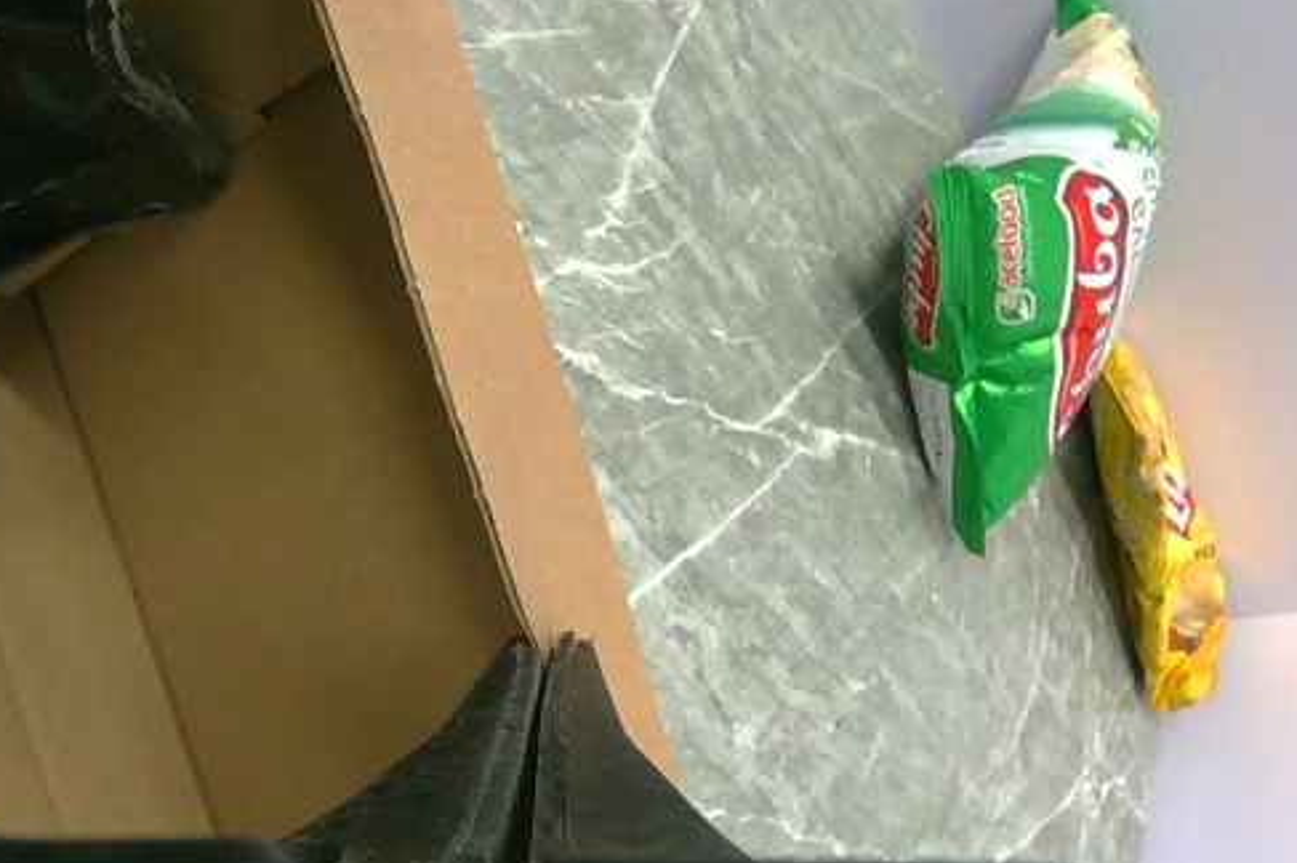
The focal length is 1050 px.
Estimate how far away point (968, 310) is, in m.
0.433
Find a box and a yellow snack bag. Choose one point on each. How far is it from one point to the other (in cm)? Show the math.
Box: pixel (166, 539), depth: about 21.2 cm
Yellow snack bag: pixel (1173, 574), depth: about 59.9 cm
Gap in the image plane: about 42.6 cm
Depth gap = 59.9 - 21.2 = 38.7 cm
Distance = sqrt(gap in the image plane^2 + depth gap^2) = sqrt(42.6^2 + 38.7^2) = 57.6 cm
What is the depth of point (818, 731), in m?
0.411
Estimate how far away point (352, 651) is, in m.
0.190
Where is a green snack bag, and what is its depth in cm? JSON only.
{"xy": [1029, 227], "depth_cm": 40.7}
